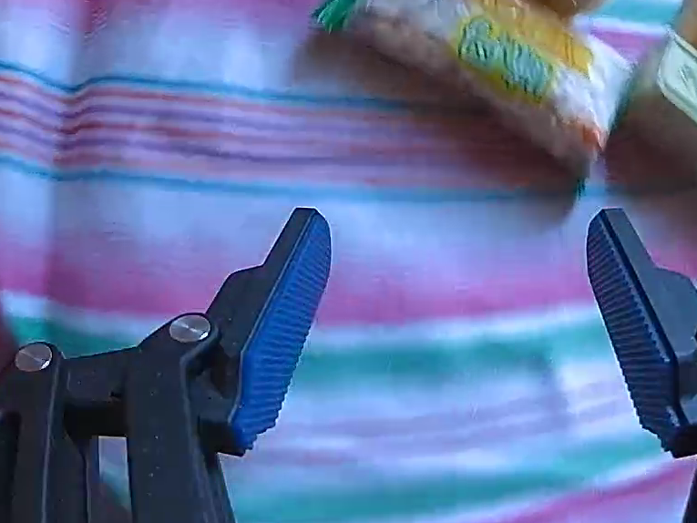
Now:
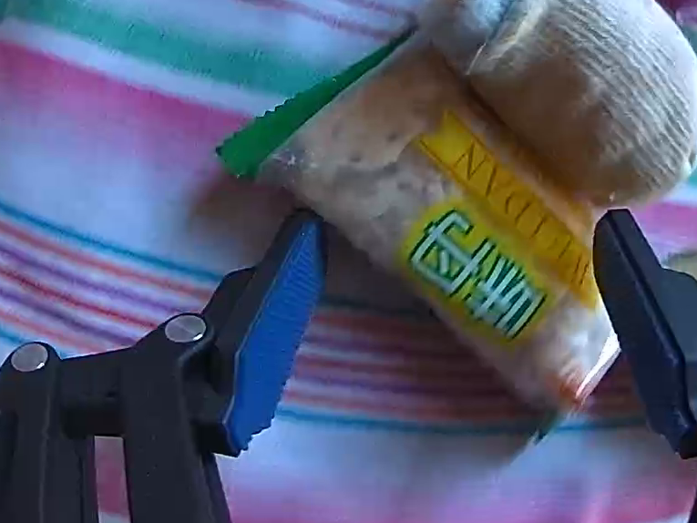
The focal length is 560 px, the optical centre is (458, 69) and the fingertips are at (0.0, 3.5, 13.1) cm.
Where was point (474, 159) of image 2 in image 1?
out of view
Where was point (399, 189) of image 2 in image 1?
[439, 15]
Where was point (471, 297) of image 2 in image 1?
[504, 71]
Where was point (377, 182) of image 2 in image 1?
[424, 13]
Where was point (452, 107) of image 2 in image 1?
out of view
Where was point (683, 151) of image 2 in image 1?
out of view
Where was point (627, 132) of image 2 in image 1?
out of view
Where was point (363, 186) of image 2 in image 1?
[416, 17]
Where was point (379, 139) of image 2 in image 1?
out of view
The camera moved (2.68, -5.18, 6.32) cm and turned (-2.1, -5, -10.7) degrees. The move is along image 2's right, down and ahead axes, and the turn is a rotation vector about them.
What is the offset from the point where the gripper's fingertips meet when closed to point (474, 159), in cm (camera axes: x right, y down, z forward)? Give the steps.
Match in image 1: out of view, so can't triangulate
Depth: about 12.0 cm
Right of the camera = (x - centre x) * depth / focal length = (474 - 458) * 12.0 / 560 = 0.3 cm
Down from the camera = (y - centre y) * depth / focal length = (159 - 69) * 12.0 / 560 = 1.9 cm
Offset = (right, down, depth) - fingertips = (0.3, 1.9, 12.0) - (0.0, 3.5, 13.1) = (0.3, -1.6, -1.1) cm
Between the fingers? maybe
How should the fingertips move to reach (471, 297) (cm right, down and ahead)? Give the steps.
Match in image 1: (504, 71)
Lens distortion: small
Without the rotation = (504, 71) rotated by (2.1, 5, 10.7) degrees = (554, 64)
Shift in y = 64 - 297 = -233 px
Pixels from centre = 64 - 69 = -5 px
Depth = (focal length * move down - pixels from centre * move ahead) / shift = (560 * (-5.18) - (-5) * 6.32) / (-233) = (-2900.8 - (-31.6)) / (-233) = -2869.2 / (-233) = 12.3 cm
Right of the camera: about 0.3 cm
Down from the camera: about 5.3 cm
Offset = (right, down, depth) - fingertips = (0.3, 5.3, 12.3) - (0.0, 3.5, 13.1) = (0.3, 1.8, -0.8) cm
Between the fingers? maybe
